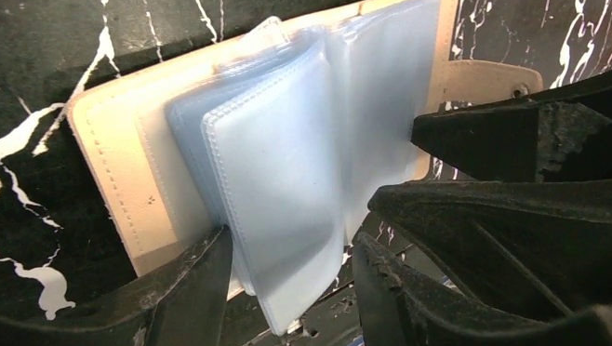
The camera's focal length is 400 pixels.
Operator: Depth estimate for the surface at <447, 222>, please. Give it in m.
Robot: 0.137 m from the camera.
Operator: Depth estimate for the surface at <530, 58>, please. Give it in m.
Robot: 0.262 m from the camera.
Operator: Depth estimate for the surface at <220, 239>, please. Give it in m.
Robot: 0.127 m from the camera.
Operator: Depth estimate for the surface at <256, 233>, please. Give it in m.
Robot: 0.135 m from the camera.
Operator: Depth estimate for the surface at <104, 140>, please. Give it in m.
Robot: 0.103 m from the camera.
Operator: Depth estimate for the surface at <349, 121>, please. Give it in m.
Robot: 0.155 m from the camera.
